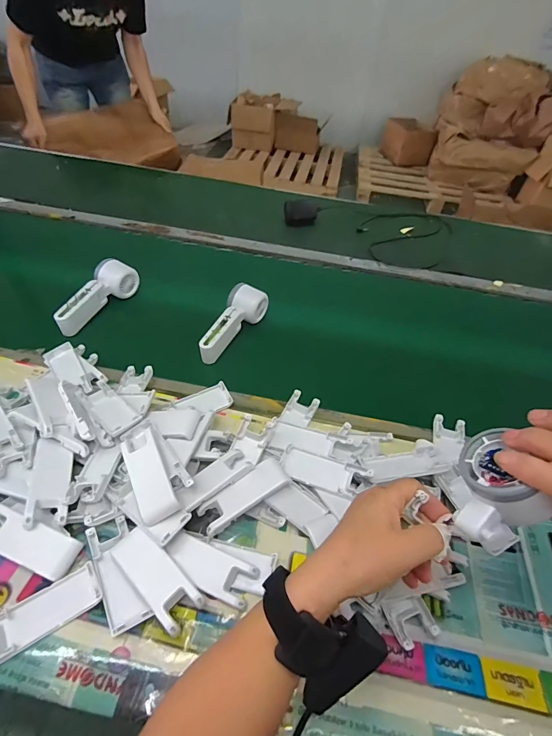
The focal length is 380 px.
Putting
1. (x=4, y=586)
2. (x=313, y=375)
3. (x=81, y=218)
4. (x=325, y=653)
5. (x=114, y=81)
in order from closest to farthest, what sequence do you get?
(x=325, y=653) → (x=4, y=586) → (x=313, y=375) → (x=81, y=218) → (x=114, y=81)

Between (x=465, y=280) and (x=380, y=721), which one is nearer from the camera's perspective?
(x=380, y=721)

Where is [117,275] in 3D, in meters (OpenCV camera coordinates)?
(-0.278, -0.162, 0.668)

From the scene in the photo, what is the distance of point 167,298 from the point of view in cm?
72.0

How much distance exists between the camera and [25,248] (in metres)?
1.029

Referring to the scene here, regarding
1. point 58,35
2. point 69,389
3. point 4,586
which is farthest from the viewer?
point 58,35

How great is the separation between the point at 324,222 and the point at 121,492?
77.8cm

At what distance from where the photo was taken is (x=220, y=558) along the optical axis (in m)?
0.380

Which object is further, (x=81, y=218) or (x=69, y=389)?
(x=81, y=218)

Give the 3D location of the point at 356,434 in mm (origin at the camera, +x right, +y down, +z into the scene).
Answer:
(105, 87, 499)

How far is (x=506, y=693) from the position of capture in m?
0.336

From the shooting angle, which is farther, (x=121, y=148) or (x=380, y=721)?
(x=121, y=148)

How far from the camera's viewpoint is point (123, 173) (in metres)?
1.062

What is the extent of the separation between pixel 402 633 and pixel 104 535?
31.3 centimetres

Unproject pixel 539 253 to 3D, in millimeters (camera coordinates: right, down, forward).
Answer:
(611, -266, 883)

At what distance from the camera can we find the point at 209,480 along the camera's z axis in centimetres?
42.3

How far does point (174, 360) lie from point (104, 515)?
0.356 metres

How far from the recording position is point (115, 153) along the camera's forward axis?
163.3cm

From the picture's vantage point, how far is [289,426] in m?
0.494

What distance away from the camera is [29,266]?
1.013 metres

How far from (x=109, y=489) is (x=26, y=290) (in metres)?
0.806

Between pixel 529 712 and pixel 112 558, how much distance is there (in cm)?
40.0

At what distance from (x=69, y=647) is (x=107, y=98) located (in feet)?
7.378
